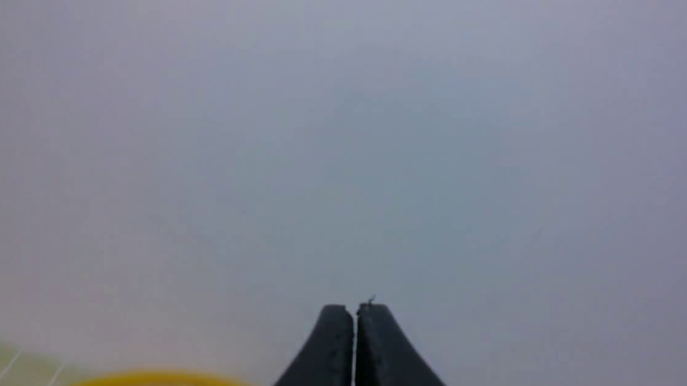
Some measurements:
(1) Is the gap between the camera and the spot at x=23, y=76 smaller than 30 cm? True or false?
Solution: False.
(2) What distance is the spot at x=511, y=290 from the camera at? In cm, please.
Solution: It's 62.1 cm away.
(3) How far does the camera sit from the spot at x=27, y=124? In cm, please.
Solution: 51.5 cm, roughly.
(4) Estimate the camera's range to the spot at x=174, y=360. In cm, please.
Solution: Roughly 61.7 cm.
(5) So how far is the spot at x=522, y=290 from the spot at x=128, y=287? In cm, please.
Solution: Looks like 43.0 cm.
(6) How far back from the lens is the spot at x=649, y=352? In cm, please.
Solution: The spot at x=649, y=352 sits about 66.1 cm away.
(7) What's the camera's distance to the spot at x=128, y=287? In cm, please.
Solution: Close to 58.5 cm.
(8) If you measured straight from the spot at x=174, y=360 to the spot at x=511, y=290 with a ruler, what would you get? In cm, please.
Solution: About 38.7 cm.
